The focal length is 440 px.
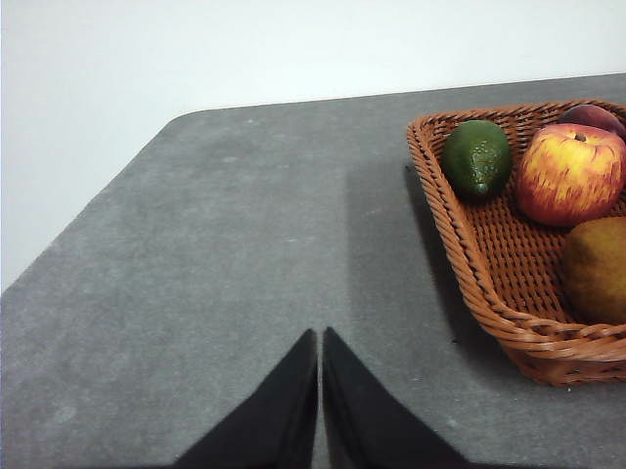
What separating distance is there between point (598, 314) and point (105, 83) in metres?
0.725

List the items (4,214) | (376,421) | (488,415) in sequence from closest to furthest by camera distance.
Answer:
(376,421) → (488,415) → (4,214)

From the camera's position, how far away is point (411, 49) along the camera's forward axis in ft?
2.170

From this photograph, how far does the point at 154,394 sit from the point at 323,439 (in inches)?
4.02

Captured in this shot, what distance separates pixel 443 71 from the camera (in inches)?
26.68

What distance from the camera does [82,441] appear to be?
0.234m

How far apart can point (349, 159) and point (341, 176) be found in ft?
0.143

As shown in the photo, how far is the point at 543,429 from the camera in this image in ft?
0.709

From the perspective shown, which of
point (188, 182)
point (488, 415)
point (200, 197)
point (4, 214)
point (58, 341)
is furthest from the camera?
point (4, 214)

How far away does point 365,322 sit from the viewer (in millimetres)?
286

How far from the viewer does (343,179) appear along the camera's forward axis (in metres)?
0.463

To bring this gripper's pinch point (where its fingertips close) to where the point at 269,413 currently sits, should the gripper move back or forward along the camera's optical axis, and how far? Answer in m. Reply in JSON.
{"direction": "back", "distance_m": 0.043}

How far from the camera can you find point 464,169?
35.2cm

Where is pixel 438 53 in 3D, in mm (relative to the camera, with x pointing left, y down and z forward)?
(-176, -271, 663)

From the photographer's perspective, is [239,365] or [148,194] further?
[148,194]

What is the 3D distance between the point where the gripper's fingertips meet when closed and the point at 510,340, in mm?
112

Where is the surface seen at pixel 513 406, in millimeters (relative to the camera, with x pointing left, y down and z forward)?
(-98, 88, 227)

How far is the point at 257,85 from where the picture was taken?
2.272 ft

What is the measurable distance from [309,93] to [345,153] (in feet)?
0.739

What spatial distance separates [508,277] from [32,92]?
0.756 metres

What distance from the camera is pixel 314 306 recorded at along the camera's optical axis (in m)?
0.304

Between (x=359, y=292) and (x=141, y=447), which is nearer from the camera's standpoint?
(x=141, y=447)

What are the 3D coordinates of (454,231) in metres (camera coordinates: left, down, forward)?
(-0.078, -0.002, 0.259)

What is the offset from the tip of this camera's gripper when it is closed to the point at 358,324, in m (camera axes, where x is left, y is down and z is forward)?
(-0.023, 0.028, 0.162)

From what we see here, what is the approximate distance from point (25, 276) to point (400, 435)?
0.389 m

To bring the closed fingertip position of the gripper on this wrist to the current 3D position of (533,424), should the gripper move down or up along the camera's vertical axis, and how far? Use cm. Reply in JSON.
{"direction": "down", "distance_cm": 6.3}

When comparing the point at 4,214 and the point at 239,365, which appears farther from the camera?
the point at 4,214
